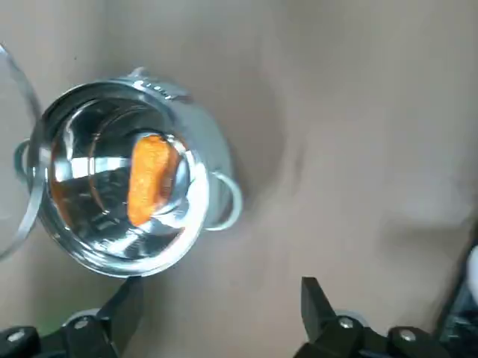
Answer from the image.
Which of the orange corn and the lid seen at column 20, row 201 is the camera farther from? The lid
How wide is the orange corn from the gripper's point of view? 0.055 m
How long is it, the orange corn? 0.122 m
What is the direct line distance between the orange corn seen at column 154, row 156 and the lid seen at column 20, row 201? 0.303 m
